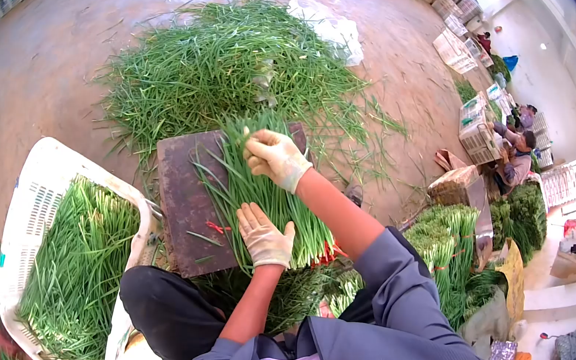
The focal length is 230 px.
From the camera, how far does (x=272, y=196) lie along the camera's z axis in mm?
548

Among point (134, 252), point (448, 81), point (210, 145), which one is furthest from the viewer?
point (448, 81)

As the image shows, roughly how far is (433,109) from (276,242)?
186.3 centimetres

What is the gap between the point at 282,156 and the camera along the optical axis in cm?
39.7

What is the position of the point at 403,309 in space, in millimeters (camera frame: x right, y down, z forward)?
(180, 198, 273)

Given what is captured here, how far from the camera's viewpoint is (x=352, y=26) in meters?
1.229

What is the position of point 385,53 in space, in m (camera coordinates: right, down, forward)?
(0.810, -1.044, 1.530)

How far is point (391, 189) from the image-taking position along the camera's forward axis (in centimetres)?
113.3

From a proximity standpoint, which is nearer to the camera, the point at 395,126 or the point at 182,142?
the point at 182,142

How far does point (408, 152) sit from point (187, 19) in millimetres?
1540

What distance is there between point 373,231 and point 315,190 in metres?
0.131

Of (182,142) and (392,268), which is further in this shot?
(182,142)

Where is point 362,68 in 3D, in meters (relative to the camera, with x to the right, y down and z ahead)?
(0.507, -0.747, 1.329)

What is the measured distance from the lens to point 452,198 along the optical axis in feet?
3.463

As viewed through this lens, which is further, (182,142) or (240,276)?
(240,276)

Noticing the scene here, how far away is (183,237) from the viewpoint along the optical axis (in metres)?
0.500

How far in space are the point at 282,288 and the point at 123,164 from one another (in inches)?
30.71

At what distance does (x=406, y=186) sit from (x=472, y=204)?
0.430 metres

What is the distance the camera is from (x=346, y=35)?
121.8 cm

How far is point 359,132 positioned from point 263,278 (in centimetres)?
93.0

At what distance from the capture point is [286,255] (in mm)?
501

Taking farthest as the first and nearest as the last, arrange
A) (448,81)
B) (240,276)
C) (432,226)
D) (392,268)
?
(448,81), (432,226), (240,276), (392,268)

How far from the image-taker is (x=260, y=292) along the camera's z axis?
0.428 meters
